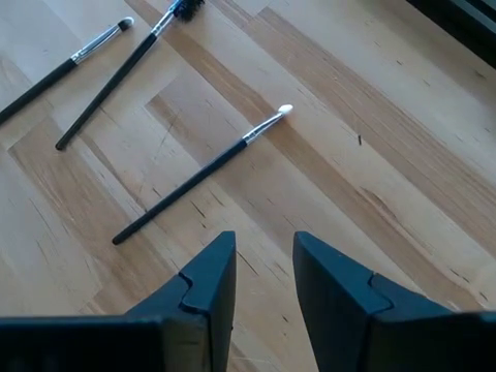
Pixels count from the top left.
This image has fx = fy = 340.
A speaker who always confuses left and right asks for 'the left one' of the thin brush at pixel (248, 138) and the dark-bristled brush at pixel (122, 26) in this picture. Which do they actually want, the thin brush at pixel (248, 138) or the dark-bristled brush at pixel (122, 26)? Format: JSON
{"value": "the thin brush"}
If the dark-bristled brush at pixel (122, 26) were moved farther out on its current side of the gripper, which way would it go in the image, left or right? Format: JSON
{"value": "left"}
